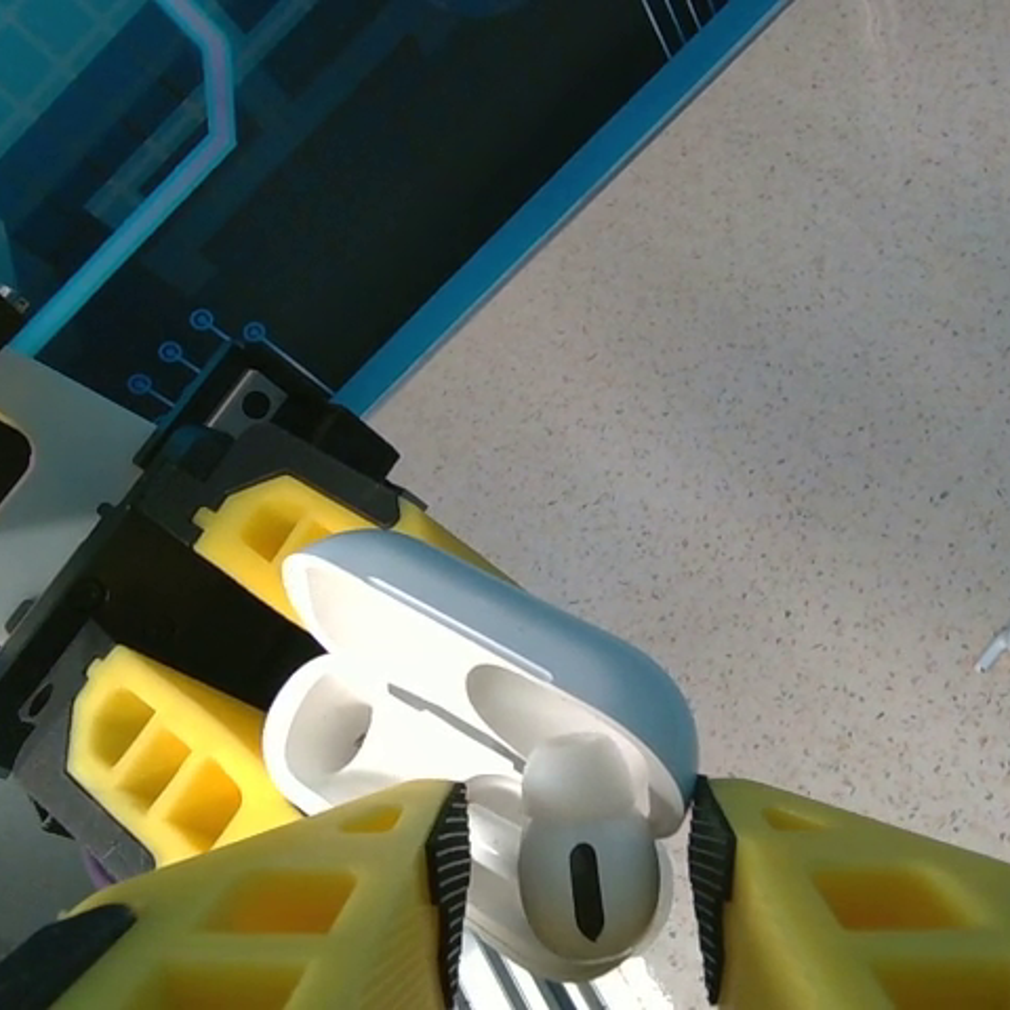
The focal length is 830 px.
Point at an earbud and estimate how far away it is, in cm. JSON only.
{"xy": [583, 895], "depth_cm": 8.5}
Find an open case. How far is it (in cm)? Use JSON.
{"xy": [518, 655], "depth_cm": 9.0}
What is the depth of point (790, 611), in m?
0.457
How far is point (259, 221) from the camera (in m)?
0.634
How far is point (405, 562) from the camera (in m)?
0.101
